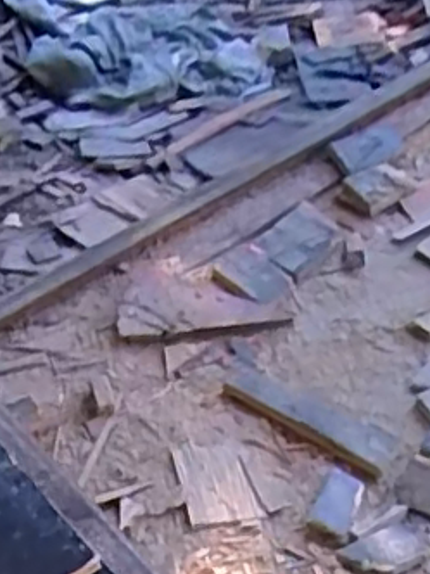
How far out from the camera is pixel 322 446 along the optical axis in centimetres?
79.6

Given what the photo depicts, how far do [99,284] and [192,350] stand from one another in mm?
114

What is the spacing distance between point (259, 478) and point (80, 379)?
0.19 metres

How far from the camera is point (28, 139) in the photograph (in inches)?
86.26

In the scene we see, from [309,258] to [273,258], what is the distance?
3.6 centimetres

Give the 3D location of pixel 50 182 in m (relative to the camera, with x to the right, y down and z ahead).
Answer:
(-0.344, -0.214, 2.055)

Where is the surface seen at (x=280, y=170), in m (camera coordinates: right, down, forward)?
(0.069, -0.121, 1.054)

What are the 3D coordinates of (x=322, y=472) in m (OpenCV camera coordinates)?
(0.088, 0.151, 0.776)

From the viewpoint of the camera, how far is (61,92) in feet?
7.76

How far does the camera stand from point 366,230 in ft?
3.28

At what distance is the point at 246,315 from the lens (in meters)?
0.91

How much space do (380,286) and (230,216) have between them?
168mm

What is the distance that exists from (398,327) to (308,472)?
0.649 feet

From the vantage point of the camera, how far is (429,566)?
0.70m

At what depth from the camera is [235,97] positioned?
2370 millimetres

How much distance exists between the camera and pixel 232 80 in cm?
239.1

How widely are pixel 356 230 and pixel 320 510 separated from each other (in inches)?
13.89

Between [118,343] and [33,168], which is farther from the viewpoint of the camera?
[33,168]

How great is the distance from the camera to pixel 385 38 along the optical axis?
8.639 feet
